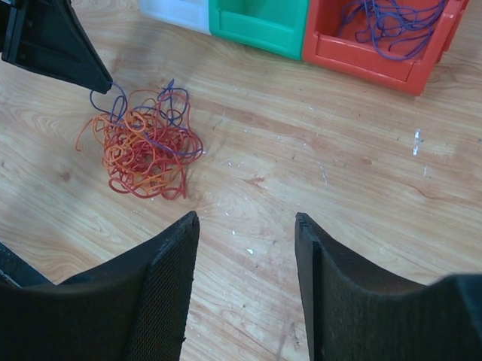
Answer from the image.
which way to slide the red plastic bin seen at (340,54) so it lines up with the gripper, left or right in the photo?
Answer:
left
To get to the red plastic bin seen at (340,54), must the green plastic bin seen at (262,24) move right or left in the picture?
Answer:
right
